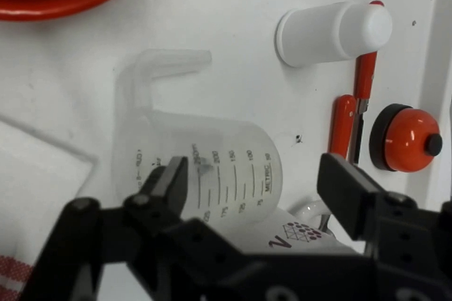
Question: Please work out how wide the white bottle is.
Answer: 1.6 in

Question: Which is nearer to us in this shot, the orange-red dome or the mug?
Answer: the mug

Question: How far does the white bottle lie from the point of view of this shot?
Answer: 9.4 in

